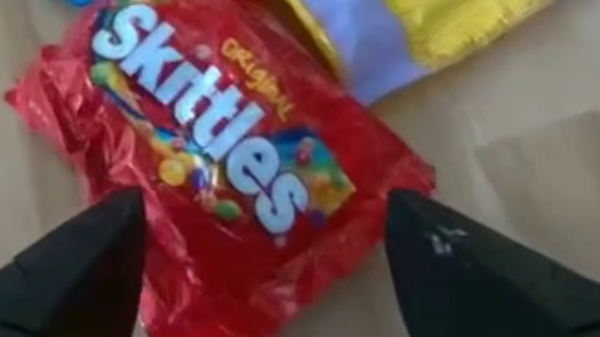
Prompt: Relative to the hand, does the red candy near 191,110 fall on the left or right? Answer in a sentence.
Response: In this image, the red candy near 191,110 sits on the gripper's left.

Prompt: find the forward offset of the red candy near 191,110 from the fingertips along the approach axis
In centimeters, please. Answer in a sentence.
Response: Moving straight along its axis, the tool tip reaches the level of the red candy near 191,110 after 1.4 centimeters.

